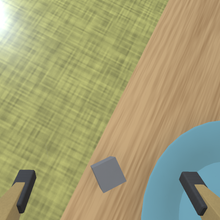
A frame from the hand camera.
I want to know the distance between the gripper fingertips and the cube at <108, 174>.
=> The cube at <108, 174> is located 95mm from the end effector's fingertips.
